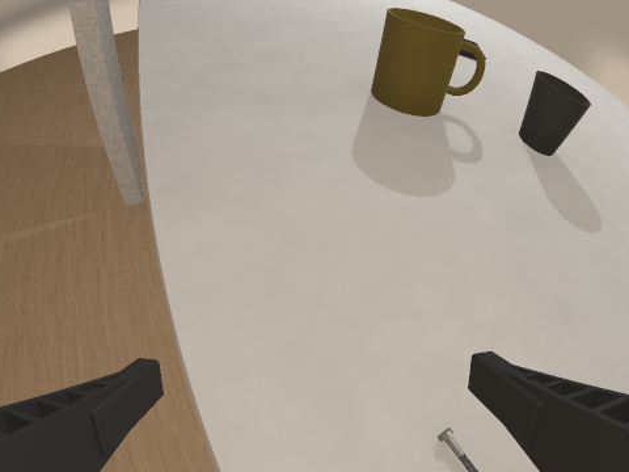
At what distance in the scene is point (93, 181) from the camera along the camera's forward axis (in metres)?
1.533

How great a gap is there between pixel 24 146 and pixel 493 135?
263.5 centimetres

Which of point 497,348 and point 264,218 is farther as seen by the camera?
point 264,218

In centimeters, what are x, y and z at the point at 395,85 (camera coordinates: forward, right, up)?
(31.5, 8.1, 15.0)

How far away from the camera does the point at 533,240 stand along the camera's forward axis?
0.760ft

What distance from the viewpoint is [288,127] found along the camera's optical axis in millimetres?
288

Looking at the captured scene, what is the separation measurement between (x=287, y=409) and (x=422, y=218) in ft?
0.509

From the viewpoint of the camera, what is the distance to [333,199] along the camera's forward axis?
23.4 centimetres

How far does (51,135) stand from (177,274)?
245.2 centimetres

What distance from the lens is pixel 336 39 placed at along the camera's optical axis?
18.71 inches

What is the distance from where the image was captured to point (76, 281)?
1158mm

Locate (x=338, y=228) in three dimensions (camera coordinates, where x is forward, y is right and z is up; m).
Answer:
(0.217, 0.015, 0.005)

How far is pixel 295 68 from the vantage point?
1.242 ft

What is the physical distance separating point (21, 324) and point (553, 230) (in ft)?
5.264

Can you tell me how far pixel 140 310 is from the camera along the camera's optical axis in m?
1.129

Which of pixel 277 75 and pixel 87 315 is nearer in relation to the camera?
pixel 277 75
